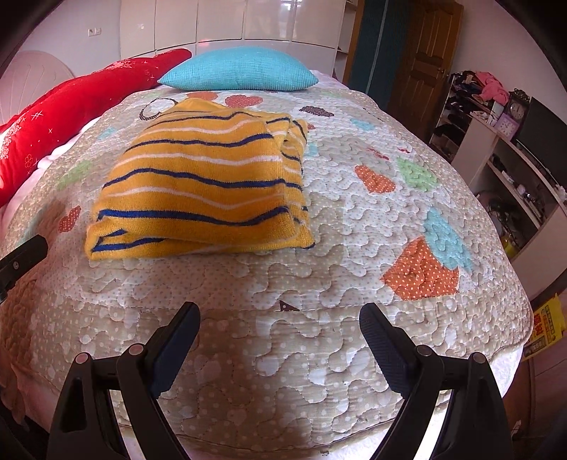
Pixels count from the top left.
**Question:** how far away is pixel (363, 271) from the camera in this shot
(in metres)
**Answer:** 0.167m

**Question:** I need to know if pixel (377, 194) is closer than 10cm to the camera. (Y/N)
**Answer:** N

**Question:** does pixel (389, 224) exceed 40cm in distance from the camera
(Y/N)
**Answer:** N

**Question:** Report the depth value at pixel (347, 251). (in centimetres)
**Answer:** 18.0cm

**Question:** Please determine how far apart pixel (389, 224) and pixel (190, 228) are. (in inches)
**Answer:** 7.4in

